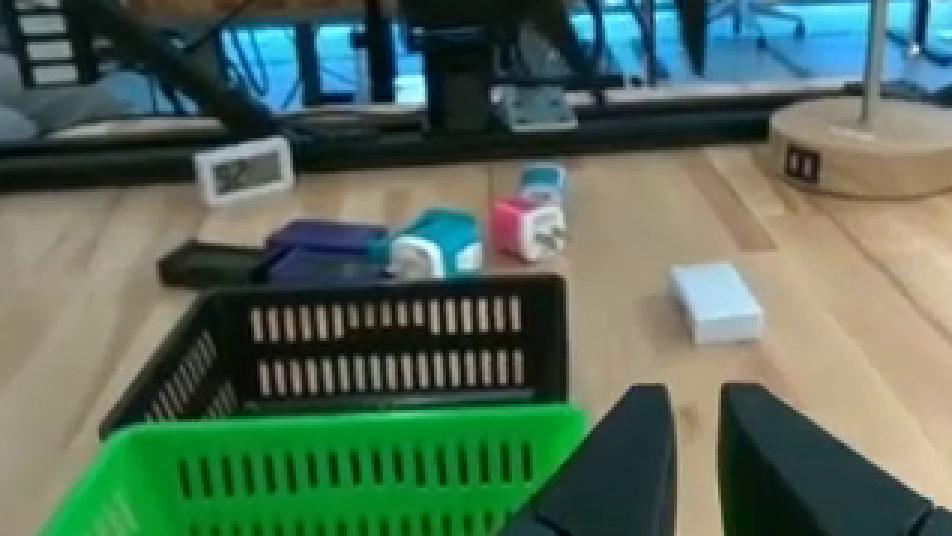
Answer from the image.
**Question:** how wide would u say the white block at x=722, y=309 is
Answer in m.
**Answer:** 0.037 m wide.

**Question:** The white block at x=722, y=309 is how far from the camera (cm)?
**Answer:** About 47.7 cm from the camera.

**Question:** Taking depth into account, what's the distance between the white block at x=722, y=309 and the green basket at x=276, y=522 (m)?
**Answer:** The distance is about 0.234 m.

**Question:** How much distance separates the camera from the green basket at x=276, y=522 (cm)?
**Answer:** Around 32.5 cm.

